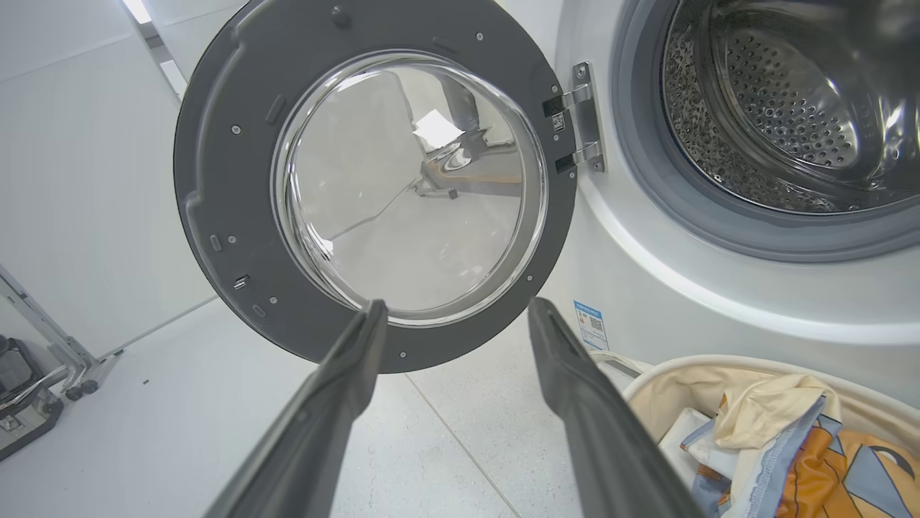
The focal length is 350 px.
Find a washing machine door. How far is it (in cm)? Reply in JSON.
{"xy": [223, 193], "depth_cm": 36.4}
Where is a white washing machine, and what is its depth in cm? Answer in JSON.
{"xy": [647, 273], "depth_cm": 53.3}
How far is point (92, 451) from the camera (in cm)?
115.0
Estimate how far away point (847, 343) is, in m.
0.347
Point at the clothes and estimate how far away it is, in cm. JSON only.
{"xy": [784, 447], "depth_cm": 32.0}
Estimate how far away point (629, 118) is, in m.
0.451
